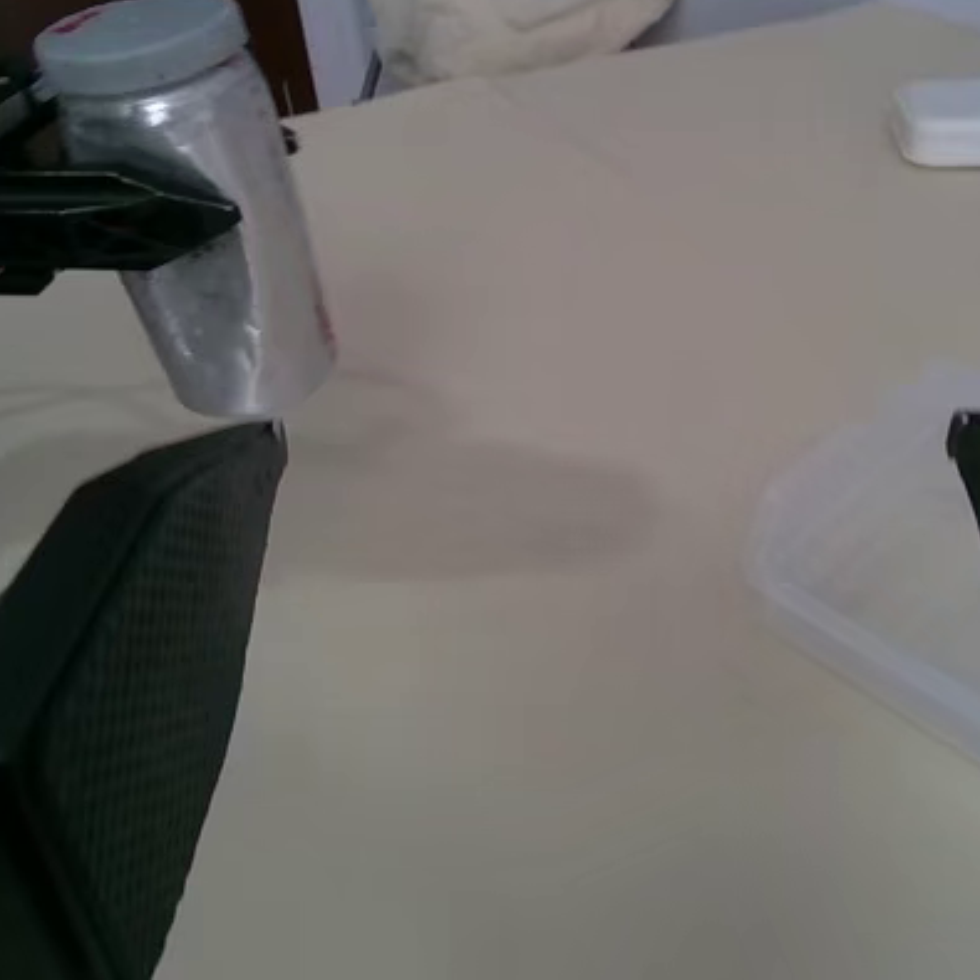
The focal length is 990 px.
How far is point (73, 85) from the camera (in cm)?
25.5
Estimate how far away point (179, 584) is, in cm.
7.4
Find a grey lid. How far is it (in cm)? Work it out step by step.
Position in the image: (122, 48)
Edges: (41, 66), (242, 21)
Span in pixels = sqrt((242 - 41)**2 + (66 - 21)**2) = 206 px
True span ~ 5.3 cm
Depth = focal length * true span / span in pixels = 990 * 5.3 / 206 = 25.5 cm
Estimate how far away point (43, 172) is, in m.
0.262
